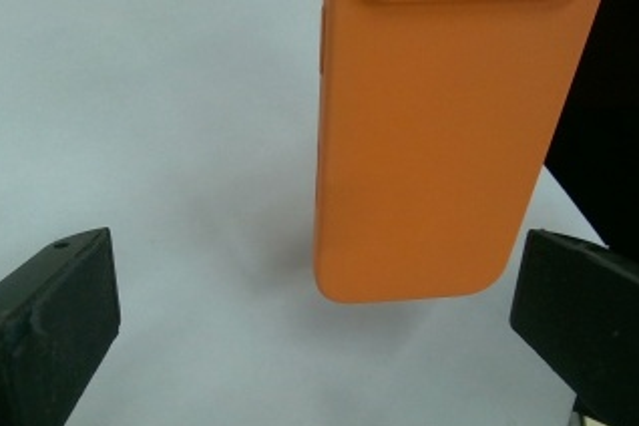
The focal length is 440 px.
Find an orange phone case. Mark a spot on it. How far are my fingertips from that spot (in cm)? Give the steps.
Where the fingertips would meet: pixel (308, 249), depth: about 11.2 cm
Orange phone case: pixel (449, 71), depth: about 12.2 cm
Ahead = object depth - fingertip depth = 12.2 - 11.2 = 1.0 cm
Right of the fingertips: about 4.1 cm
Down from the fingertips: about -5.0 cm
Total distance = sqrt(ahead^2 + right^2 + down^2) = sqrt(1.0^2 + 4.1^2 + (-5.0)^2) = 6.5 cm
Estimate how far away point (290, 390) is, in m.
0.19
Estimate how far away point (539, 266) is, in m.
0.09
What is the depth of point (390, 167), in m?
0.14
